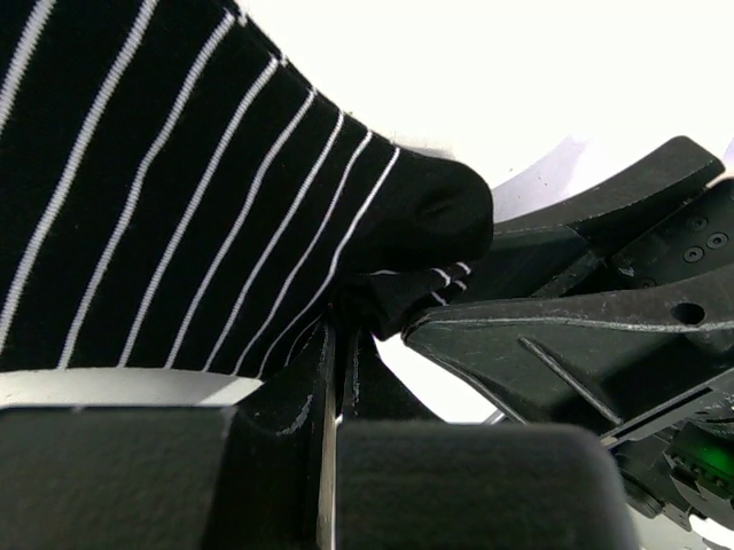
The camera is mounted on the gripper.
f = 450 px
* **the sock at pixel column 192, row 201 separation from fingertips:** 7.1 centimeters
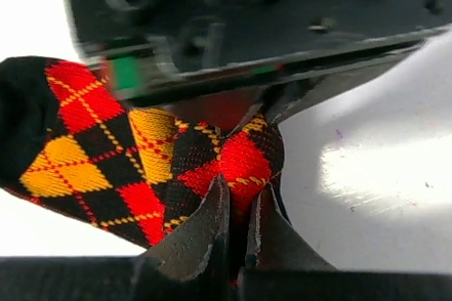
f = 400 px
* **the sock at pixel column 43, row 131 separation from fingertips:** 12.0 centimeters
